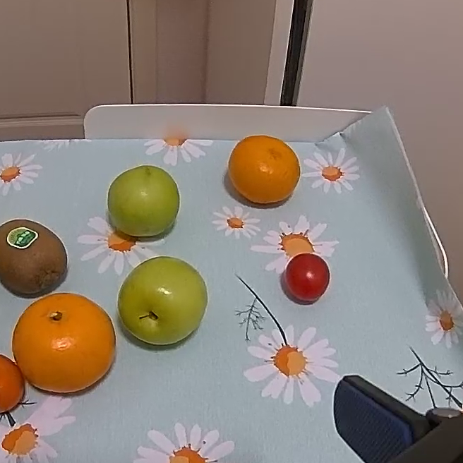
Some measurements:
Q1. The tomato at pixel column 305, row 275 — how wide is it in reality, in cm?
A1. 3.2 centimetres or so.

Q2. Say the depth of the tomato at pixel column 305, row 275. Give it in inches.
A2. Somewhere near 13.7 inches.

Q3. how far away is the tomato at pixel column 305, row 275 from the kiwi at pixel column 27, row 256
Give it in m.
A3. 0.187 metres

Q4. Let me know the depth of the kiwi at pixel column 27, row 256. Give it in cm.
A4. 34.3 centimetres, roughly.

